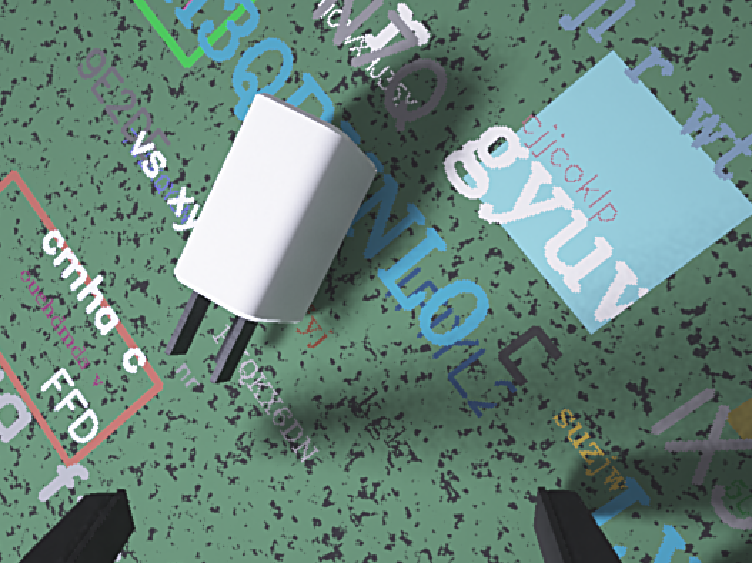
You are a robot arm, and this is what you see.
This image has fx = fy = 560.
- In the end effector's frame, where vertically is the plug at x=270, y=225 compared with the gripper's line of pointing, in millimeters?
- 60 millimetres up
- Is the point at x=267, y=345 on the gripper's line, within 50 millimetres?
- yes
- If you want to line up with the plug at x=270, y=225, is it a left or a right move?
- left
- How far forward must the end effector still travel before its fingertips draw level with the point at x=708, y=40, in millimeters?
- 37 millimetres
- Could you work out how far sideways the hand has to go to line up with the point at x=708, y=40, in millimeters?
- 81 millimetres to the right
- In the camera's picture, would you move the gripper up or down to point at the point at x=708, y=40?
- up
